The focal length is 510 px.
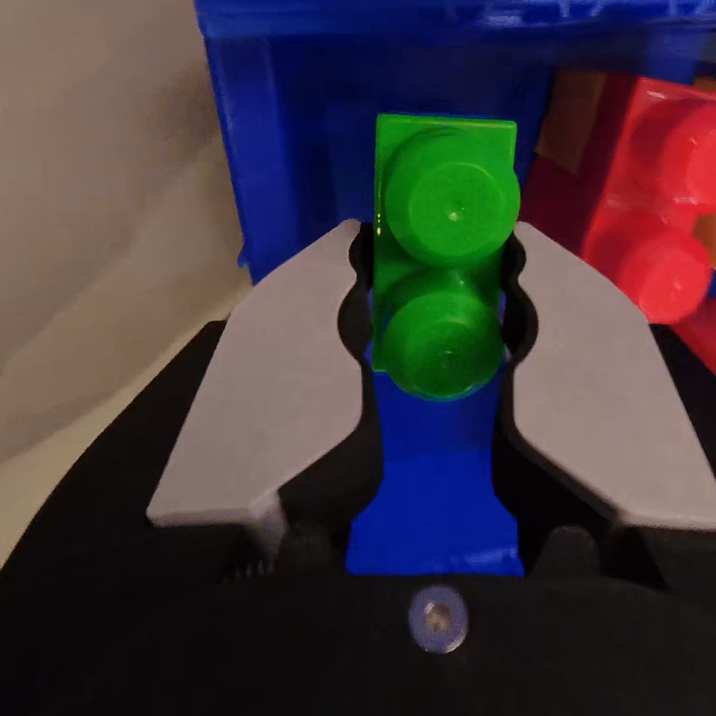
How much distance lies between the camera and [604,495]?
6.6cm

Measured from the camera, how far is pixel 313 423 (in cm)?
7.9

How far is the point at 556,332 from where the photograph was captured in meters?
0.088

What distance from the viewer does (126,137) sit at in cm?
17.3

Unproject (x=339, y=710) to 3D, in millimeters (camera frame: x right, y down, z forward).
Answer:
(-1, 29, 52)

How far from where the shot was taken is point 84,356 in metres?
0.221

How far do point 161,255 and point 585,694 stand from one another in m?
0.186

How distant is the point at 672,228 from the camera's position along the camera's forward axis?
0.386 ft

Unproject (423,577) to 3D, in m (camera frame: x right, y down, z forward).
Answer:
(0.008, 0.022, 0.059)

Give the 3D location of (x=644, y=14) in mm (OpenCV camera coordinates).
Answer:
(56, -67, 81)

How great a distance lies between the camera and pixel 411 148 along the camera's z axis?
9.6cm

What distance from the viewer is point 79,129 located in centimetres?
17.1

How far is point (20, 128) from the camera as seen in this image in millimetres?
171
